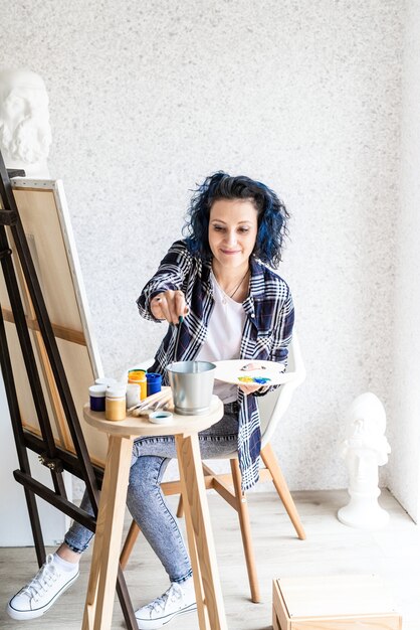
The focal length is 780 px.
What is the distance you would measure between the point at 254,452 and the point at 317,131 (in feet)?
4.04

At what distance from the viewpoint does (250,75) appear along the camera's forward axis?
2.74m

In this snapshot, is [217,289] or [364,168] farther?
[364,168]

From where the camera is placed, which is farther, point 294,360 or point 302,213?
point 302,213

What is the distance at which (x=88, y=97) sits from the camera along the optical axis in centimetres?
269

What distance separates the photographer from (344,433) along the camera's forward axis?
2791 mm

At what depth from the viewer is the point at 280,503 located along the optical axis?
2.92 metres

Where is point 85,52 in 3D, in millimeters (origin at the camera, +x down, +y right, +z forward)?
(-893, -423, 2660)

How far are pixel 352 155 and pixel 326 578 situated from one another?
1487mm

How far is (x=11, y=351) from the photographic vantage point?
87.7 inches

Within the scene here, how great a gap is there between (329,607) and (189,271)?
95cm

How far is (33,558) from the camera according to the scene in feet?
8.14

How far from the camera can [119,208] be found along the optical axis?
2777 millimetres

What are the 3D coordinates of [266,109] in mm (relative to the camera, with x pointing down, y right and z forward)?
(-729, 201, 2766)

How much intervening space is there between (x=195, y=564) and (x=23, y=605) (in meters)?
0.72

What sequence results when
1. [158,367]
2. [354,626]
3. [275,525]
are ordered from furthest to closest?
1. [275,525]
2. [158,367]
3. [354,626]

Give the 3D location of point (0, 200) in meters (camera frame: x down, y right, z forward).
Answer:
(-0.28, -0.52, 1.94)

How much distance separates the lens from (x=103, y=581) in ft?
5.09

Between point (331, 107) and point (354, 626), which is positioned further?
point (331, 107)

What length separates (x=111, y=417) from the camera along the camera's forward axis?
151cm

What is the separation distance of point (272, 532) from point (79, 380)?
1.05m

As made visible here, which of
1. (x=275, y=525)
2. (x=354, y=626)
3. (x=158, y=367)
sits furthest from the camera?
(x=275, y=525)

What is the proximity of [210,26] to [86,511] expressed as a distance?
5.46ft
